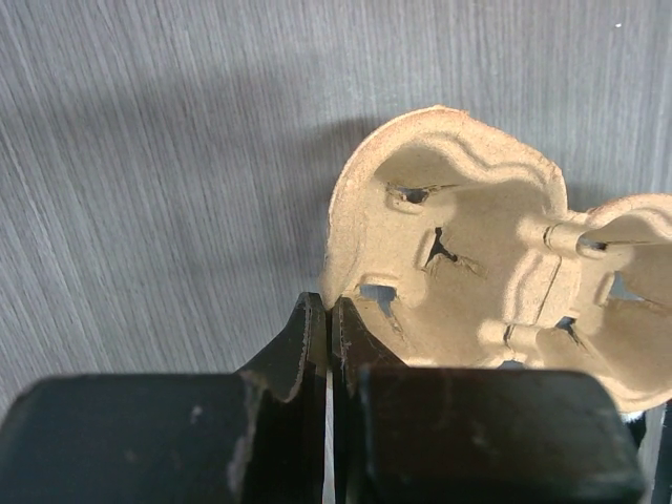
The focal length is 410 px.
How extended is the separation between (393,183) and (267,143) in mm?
60

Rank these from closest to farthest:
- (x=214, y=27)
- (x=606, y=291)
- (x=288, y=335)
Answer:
(x=288, y=335) < (x=214, y=27) < (x=606, y=291)

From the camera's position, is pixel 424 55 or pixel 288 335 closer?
pixel 288 335

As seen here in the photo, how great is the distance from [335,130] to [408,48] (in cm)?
4.8

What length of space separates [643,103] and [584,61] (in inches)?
1.60

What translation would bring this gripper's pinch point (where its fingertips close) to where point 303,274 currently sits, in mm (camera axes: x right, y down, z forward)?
(-13, -8, 56)

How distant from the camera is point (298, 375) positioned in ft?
0.254

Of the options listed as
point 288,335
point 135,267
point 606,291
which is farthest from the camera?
point 606,291

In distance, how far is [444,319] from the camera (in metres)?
0.188

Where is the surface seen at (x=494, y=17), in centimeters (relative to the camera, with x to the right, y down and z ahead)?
(7.0, -10.5, 18.1)

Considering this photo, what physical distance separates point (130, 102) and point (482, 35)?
156mm

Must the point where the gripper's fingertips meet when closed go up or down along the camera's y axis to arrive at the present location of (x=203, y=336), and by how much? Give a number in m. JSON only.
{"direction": "down", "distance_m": 0.023}

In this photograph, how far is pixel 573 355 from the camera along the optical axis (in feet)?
0.678

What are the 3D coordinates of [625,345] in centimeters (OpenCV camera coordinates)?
(14.8, 4.7, 20.9)

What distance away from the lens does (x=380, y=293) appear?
0.672 feet

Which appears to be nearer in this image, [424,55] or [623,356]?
[424,55]

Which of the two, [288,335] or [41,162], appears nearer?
[288,335]

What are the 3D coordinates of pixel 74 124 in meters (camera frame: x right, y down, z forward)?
(-0.110, -0.054, 0.170)

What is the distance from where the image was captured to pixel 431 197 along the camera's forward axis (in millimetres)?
179

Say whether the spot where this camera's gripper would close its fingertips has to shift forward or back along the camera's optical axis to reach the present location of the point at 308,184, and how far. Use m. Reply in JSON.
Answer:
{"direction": "forward", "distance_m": 0.042}

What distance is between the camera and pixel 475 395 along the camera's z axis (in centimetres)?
3.3

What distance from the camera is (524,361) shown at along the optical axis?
18.3cm

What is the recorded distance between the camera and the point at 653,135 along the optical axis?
21.0 centimetres

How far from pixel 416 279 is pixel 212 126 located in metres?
0.115

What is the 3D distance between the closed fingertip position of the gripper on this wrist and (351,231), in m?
0.034

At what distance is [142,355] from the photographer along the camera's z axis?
0.206 metres

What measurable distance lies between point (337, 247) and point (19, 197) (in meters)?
0.146
